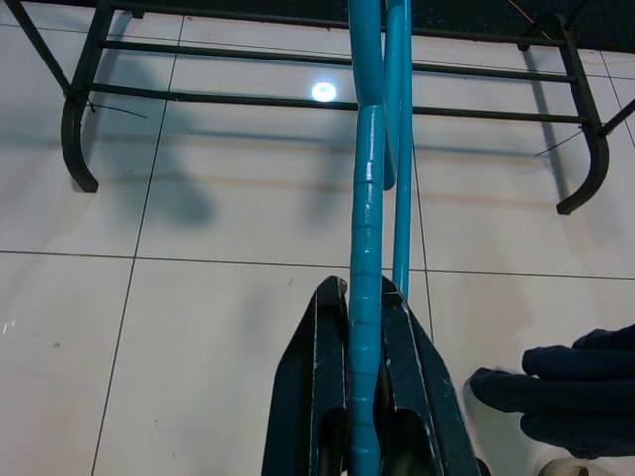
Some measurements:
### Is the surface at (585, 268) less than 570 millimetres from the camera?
Nope

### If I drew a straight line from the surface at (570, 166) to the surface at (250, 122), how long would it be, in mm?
753 millimetres

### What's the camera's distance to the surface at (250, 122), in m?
0.89 metres

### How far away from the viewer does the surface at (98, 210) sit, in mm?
783 millimetres

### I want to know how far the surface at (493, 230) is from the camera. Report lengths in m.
0.86 metres

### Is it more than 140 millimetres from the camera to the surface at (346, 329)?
Nope

